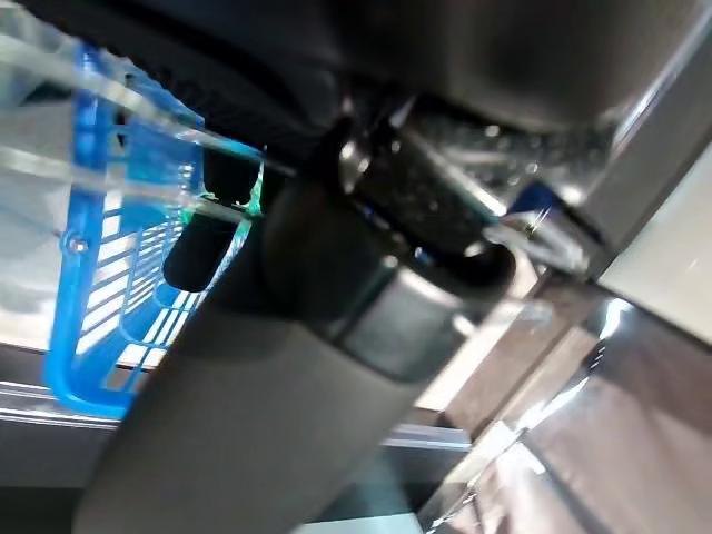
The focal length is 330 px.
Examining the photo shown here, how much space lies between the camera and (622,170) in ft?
1.97

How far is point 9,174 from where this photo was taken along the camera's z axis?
0.41 meters

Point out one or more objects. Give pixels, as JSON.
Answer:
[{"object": "basket", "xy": [78, 279]}]

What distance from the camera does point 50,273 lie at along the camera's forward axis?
47.6 cm

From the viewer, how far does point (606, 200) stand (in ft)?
2.05
